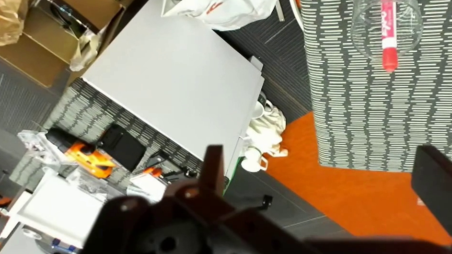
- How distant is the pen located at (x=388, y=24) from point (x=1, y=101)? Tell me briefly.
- I'd say 220.7 cm.
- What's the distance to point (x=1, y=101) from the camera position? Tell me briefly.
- It's 207.7 cm away.
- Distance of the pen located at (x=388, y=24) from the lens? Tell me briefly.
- I'd estimate 42.6 cm.
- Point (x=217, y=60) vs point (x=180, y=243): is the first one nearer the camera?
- No.
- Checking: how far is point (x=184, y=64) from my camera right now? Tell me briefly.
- I'd say 103.1 cm.
